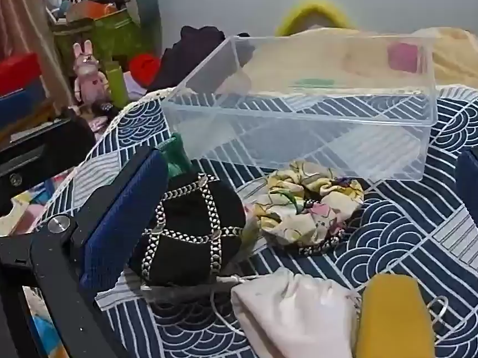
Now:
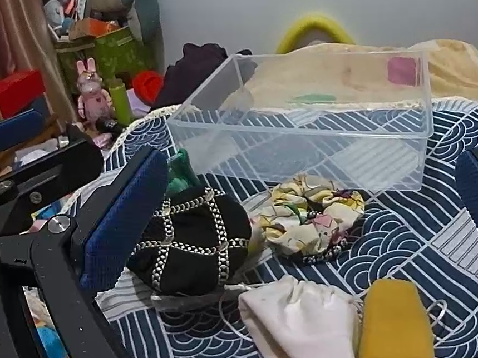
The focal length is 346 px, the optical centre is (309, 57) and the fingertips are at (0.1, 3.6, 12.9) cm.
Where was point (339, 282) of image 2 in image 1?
[336, 275]
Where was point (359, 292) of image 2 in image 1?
[357, 285]
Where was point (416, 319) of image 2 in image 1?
[416, 317]
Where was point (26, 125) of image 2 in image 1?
[16, 106]
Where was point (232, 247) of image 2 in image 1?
[225, 235]
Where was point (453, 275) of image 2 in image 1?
[454, 270]
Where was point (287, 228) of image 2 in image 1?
[283, 217]
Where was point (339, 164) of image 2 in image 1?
[338, 151]
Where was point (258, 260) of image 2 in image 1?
[252, 251]
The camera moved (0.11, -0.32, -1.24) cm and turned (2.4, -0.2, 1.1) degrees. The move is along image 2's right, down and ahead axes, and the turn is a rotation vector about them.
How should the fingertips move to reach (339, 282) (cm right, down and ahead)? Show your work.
In image 1: (336, 275)
Lens distortion: too large to triangulate
Depth ~ 22.5 cm
Right of the camera ~ 2.3 cm
Down from the camera ~ 17.4 cm
From the fingertips = (right, down, depth) - fingertips = (2.3, 17.4, 22.5) - (0.1, 3.6, 12.9) = (2.2, 13.8, 9.6) cm
Would the fingertips close on that exact spot? no
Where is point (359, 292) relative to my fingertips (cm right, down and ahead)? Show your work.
In image 1: (357, 285)
Lens distortion: too large to triangulate
Depth ~ 21.5 cm
Right of the camera ~ 3.8 cm
Down from the camera ~ 17.7 cm
From the fingertips = (right, down, depth) - fingertips = (3.8, 17.7, 21.5) - (0.1, 3.6, 12.9) = (3.7, 14.1, 8.6) cm
Would the fingertips close on that exact spot? no
